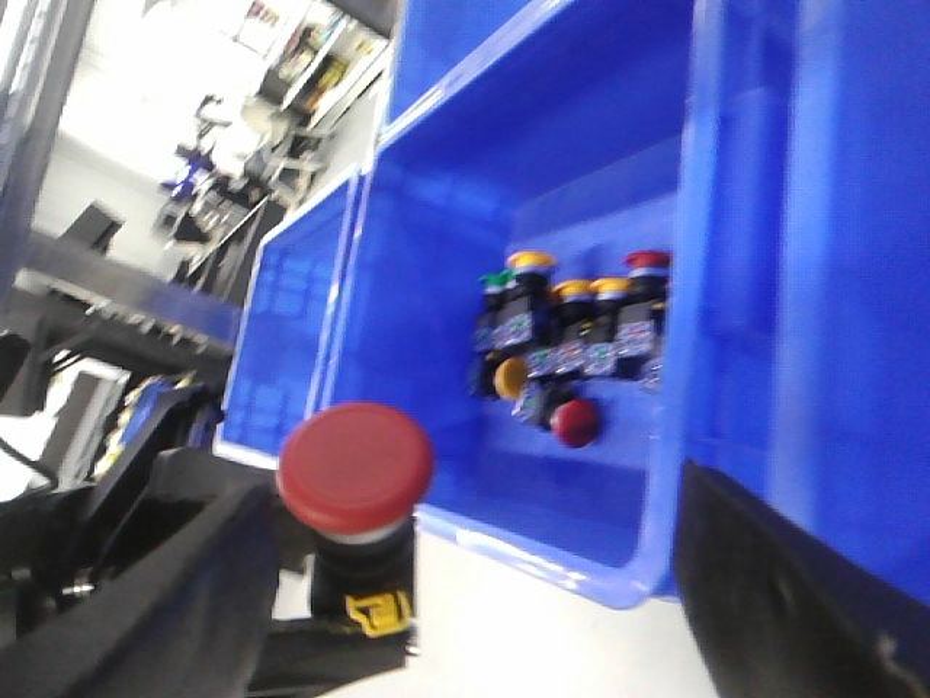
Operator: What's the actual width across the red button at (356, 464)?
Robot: I'd put it at 3.6 cm.
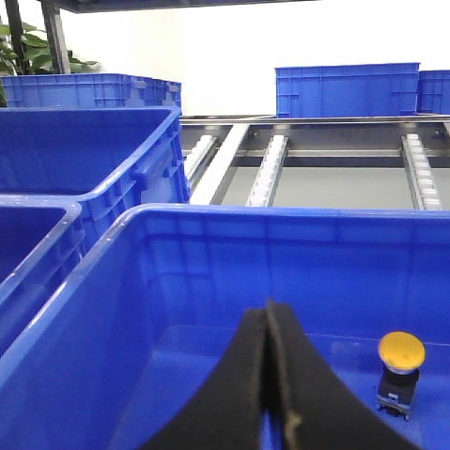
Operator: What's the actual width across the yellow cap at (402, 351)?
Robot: I'd put it at 3.8 cm.
